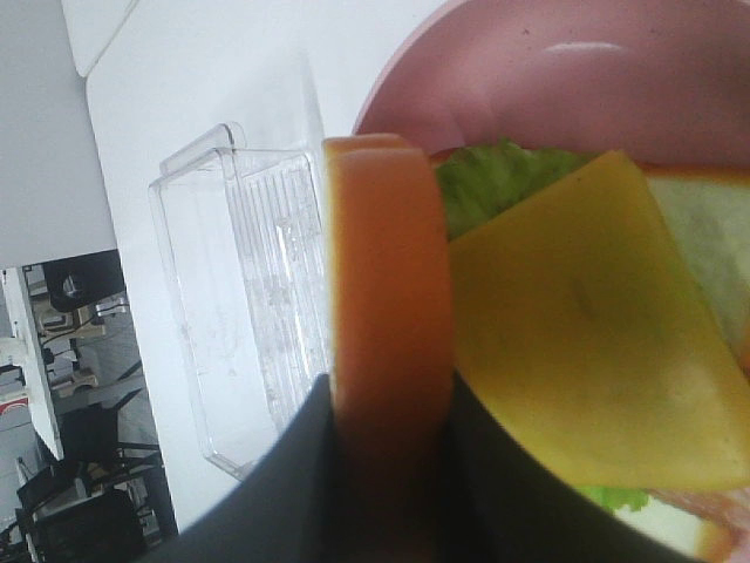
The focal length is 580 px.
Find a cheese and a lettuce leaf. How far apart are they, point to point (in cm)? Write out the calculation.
Cheese: at (592, 348), depth: about 15.2 cm
Lettuce leaf: at (485, 178), depth: about 17.4 cm
Offset in the image plane: about 5.2 cm
Depth offset = 17.4 - 15.2 = 2.2 cm
Total distance = sqrt(offset in the image plane^2 + depth offset^2) = sqrt(5.2^2 + 2.2^2) = 5.6 cm
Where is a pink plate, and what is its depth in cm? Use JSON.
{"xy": [641, 76], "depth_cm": 15.2}
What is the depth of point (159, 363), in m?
0.652
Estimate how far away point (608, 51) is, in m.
0.156
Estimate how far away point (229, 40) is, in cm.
36.0
